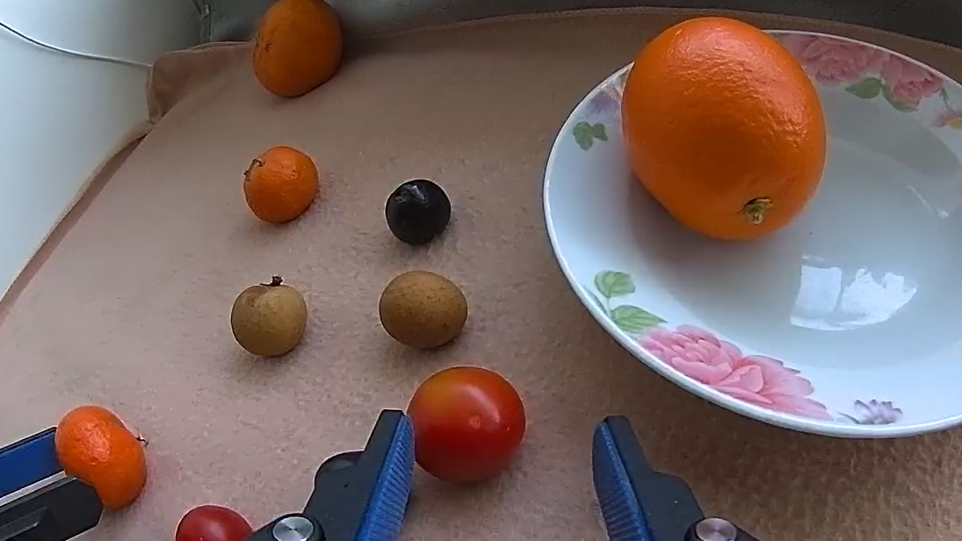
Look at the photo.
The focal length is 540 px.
<question>If you rotated this photo by 180 degrees, would the larger tomato @ column 465, row 425 be the higher of the two, compared with the dark fruit @ column 417, row 211?</question>
<answer>yes</answer>
<question>If they were exactly equal in size, which would fill less of the frame: the dark fruit @ column 417, row 211 or the larger tomato @ column 465, row 425?</question>
<answer>the dark fruit</answer>
<question>Would the dark fruit @ column 417, row 211 need a longer hook than the larger tomato @ column 465, row 425 to pull it in to the camera?</question>
<answer>yes</answer>
<question>If the items were numbered upward starting from the bottom of the picture, which of the dark fruit @ column 417, row 211 or the larger tomato @ column 465, row 425 gets the smaller number?</question>
<answer>the larger tomato</answer>
